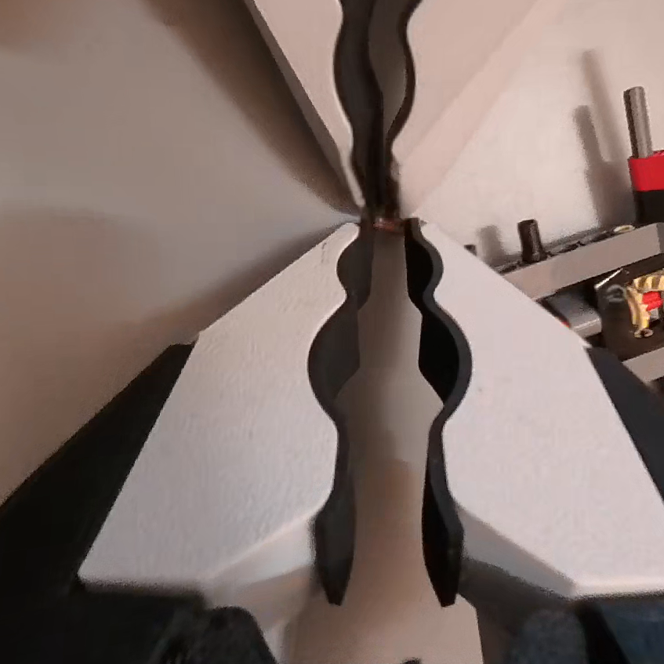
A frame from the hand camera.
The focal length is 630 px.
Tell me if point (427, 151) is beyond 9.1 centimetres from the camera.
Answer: Yes
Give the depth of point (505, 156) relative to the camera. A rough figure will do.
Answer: Approximately 16 centimetres
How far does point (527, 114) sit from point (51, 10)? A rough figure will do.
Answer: Approximately 12 centimetres
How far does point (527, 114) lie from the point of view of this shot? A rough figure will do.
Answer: Approximately 15 centimetres
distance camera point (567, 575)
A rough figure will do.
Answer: Approximately 6 centimetres
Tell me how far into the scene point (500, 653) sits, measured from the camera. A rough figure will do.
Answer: Approximately 8 centimetres
